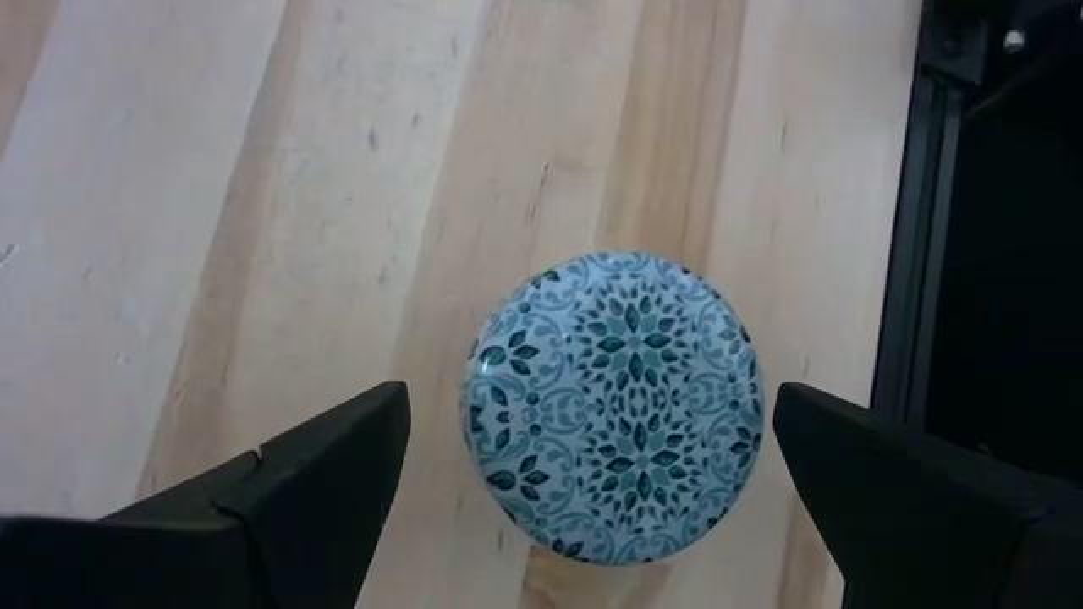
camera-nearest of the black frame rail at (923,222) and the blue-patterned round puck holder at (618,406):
The blue-patterned round puck holder
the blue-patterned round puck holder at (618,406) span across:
58 mm
